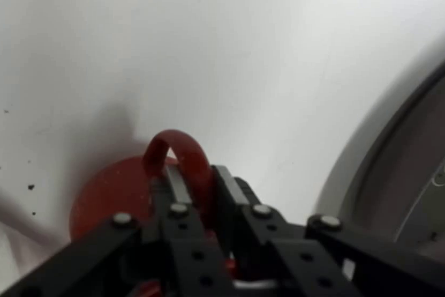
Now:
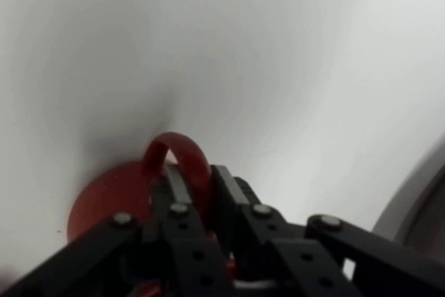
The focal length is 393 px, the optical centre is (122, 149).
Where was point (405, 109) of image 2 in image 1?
[372, 34]
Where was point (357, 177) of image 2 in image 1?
[323, 105]
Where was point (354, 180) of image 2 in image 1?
[320, 109]
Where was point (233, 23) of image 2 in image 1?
out of view
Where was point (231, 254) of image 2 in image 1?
on the gripper
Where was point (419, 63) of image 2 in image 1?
out of view
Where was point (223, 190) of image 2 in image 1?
on the gripper
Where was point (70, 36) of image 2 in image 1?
out of view
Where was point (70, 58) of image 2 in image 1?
out of view
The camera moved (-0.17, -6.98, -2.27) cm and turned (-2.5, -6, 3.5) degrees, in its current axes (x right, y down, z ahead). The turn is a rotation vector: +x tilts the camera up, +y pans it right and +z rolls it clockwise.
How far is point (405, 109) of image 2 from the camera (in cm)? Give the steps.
Match in image 1: (372, 34)
Lens distortion: small
With the camera's turn undone = (372, 34) rotated by (2.5, 6, -3.5) degrees = (430, -12)
Shift in y = -12 - 109 = -121 px
Pixels from centre = -12 - 149 = -161 px
Depth = (focal length × move down - pixels from centre × move ahead) / shift = (393 × (-6.98) - (-161) × (-2.27)) / (-121) = (-2743.14 - 365.47) / (-121) = -3108.61 / (-121) = 25.7 cm
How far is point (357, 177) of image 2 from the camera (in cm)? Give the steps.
Match in image 1: (323, 105)
Lens distortion: small
With the camera's turn undone = (323, 105) rotated by (2.5, 6, -3.5) degrees = (376, 70)
Shift in y = 70 - 177 = -107 px
Pixels from centre = 70 - 149 = -79 px
Depth = (focal length × move down - pixels from centre × move ahead) / shift = (393 × (-6.98) - (-79) × (-2.27)) / (-107) = (-2743.14 - 179.33) / (-107) = -2922.47 / (-107) = 27.3 cm
